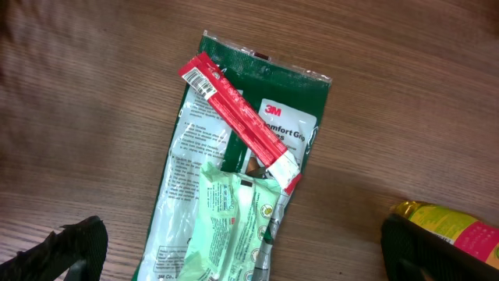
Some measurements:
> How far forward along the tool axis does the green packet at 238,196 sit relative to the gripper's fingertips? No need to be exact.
4 in
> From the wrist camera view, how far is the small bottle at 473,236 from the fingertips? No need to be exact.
9 in
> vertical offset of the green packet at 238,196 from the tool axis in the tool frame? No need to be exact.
down: 3 in
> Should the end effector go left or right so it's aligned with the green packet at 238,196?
left
